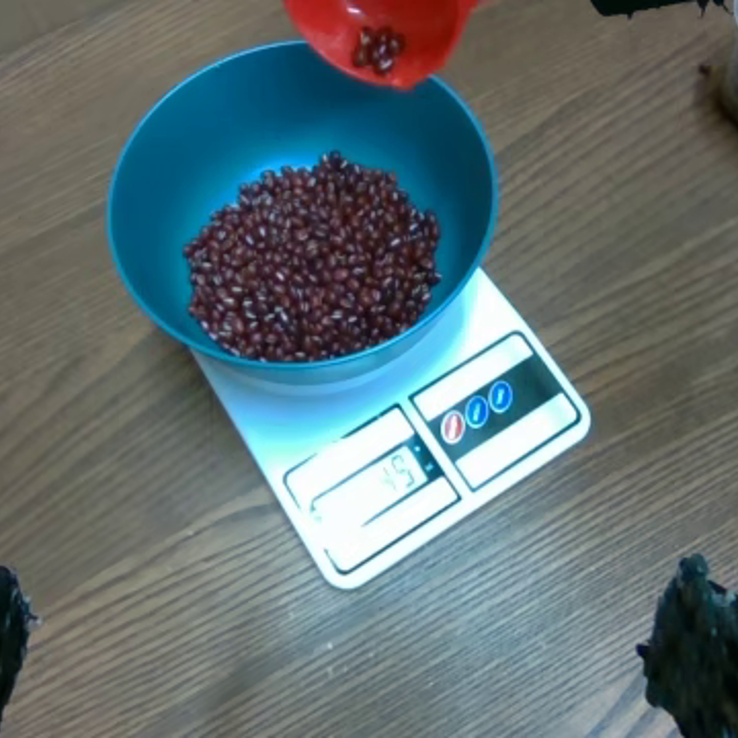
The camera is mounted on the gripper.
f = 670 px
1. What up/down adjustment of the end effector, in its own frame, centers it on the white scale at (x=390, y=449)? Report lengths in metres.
Go 0.105 metres down.
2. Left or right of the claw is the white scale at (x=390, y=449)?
Right, judging by the image.
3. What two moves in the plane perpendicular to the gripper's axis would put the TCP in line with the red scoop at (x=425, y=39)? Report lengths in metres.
It's 0.026 metres to the right and 0.074 metres up.
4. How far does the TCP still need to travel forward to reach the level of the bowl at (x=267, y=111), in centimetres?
Roughly 29.3 centimetres ahead of the tips.
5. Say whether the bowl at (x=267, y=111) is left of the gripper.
yes
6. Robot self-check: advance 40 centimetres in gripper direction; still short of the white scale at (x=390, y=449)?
no
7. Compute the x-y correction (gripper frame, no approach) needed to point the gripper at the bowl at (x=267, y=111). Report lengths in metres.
Aligning the claw with the bowl at (x=267, y=111) in the gripper's frame takes 0.042 metres to the left and 0.042 metres up.
